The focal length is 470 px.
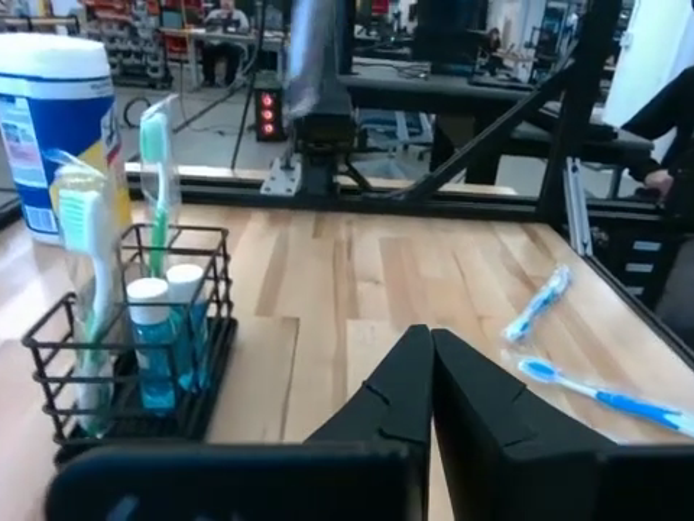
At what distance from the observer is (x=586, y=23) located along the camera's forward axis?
22.59 inches

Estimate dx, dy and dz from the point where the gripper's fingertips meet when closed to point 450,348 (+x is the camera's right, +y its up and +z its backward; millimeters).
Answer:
(1, 3, 17)

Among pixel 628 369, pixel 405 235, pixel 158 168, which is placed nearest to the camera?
pixel 158 168

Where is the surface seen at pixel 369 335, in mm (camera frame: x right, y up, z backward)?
(21, -67, -422)

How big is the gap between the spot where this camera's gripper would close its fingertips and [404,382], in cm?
3.4

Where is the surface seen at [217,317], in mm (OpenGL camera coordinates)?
(-93, -41, -347)

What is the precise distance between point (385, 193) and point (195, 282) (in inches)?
17.25

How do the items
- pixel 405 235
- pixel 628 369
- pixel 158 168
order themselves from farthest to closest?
pixel 405 235
pixel 628 369
pixel 158 168

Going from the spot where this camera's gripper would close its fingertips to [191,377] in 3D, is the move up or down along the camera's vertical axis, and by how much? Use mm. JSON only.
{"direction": "down", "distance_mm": 50}

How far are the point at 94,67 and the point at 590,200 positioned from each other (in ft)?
2.26

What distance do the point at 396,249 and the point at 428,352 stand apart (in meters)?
0.49

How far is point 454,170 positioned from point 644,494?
64.7 centimetres

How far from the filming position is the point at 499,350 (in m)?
0.41

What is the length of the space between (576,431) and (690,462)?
0.090 feet

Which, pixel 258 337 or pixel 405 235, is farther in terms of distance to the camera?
pixel 405 235

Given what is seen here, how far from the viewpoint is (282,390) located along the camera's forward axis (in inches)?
13.91

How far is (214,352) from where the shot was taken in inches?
13.90

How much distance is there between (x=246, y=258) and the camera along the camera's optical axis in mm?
537

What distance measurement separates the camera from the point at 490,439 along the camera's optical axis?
0.202ft

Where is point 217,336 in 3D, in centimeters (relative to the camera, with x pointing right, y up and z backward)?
(-10.1, -6.0, -37.6)

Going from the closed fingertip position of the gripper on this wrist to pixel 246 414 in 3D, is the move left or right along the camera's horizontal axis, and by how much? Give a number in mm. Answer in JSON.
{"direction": "left", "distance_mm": 88}

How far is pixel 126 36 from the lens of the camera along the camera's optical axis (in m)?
3.85

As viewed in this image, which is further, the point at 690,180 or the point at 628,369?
the point at 690,180

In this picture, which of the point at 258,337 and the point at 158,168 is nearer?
the point at 158,168

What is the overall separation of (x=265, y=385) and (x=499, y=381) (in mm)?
305

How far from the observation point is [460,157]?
0.65 m

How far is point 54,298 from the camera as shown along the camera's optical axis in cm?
45.1
